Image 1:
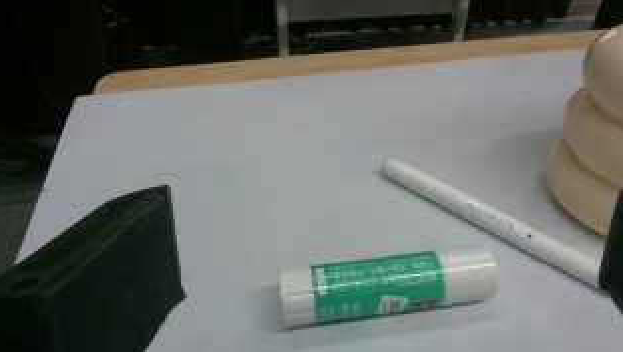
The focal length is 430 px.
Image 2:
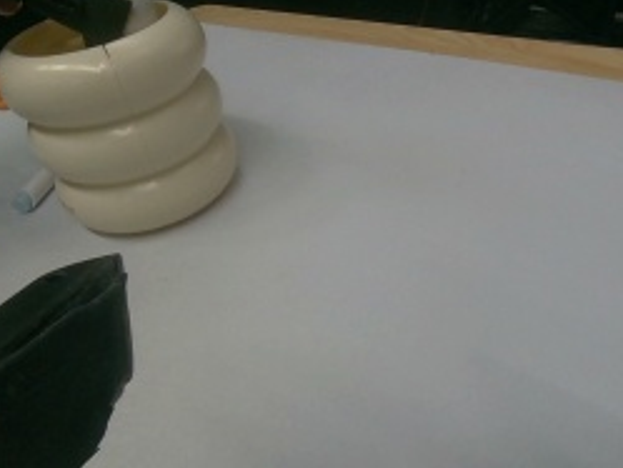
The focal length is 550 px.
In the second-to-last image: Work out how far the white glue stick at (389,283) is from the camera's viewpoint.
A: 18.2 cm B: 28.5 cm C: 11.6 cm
A
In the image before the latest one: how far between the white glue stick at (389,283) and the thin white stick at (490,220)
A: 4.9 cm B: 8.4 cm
B
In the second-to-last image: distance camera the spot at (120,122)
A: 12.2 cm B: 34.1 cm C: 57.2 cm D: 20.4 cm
B
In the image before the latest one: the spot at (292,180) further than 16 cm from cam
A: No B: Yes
B
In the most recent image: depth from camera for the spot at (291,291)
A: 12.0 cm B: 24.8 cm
B
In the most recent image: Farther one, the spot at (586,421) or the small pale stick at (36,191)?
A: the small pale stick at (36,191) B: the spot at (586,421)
A
